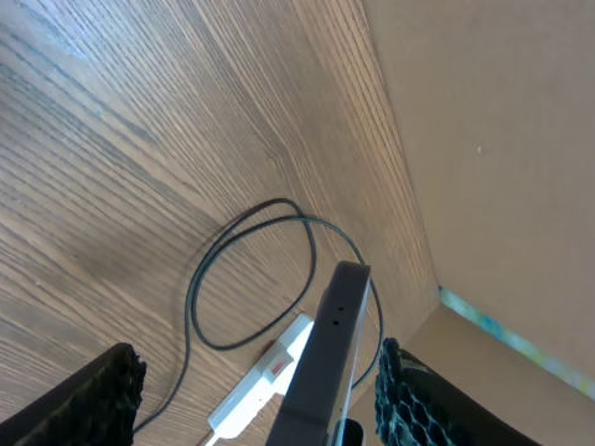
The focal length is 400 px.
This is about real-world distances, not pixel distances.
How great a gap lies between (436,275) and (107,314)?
2.227 ft

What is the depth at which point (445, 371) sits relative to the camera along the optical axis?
866 millimetres

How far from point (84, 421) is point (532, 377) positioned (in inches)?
36.49

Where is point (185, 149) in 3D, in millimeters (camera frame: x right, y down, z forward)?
(-102, -67, 358)

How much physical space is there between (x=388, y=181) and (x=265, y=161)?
0.23m

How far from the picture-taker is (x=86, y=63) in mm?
277

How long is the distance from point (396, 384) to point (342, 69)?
1.335 feet

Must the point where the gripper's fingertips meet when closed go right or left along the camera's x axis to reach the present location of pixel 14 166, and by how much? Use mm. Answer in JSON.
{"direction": "left", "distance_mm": 195}

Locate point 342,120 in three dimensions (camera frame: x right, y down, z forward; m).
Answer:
(0.052, -0.119, 0.477)

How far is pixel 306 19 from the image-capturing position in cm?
38.5

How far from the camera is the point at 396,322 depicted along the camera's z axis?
837mm

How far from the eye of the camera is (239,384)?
0.57 metres

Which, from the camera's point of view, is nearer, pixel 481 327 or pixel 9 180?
pixel 9 180

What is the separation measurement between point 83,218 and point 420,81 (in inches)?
14.75

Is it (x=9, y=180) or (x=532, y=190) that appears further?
(x=532, y=190)

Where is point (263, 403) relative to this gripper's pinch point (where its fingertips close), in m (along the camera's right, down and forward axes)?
(-0.041, 0.227, 0.484)

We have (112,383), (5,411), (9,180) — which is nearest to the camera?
(112,383)

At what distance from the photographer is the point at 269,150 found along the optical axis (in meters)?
0.42

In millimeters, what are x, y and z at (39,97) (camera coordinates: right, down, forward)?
(-180, -88, 266)

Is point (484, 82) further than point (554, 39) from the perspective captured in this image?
Yes

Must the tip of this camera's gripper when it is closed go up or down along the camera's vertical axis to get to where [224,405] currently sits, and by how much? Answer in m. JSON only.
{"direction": "down", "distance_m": 0.224}

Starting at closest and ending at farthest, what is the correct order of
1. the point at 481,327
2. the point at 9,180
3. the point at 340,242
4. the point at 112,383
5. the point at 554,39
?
the point at 112,383 → the point at 9,180 → the point at 554,39 → the point at 340,242 → the point at 481,327

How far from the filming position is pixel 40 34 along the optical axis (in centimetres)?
25.1

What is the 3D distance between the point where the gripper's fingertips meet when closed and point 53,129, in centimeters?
27.2

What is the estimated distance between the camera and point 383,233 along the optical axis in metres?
0.65

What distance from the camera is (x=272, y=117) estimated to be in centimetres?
40.7

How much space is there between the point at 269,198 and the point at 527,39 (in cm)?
27.4
